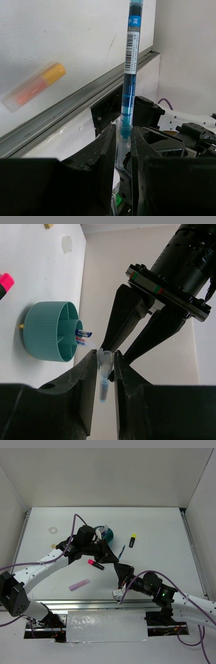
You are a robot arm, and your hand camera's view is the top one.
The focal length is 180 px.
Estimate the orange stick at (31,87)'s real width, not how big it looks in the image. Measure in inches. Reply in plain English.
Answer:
Roughly 1.1 inches.
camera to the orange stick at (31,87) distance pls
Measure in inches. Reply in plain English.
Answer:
Depth: 11.6 inches.
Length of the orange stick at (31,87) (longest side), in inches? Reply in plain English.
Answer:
It's 4.6 inches long.
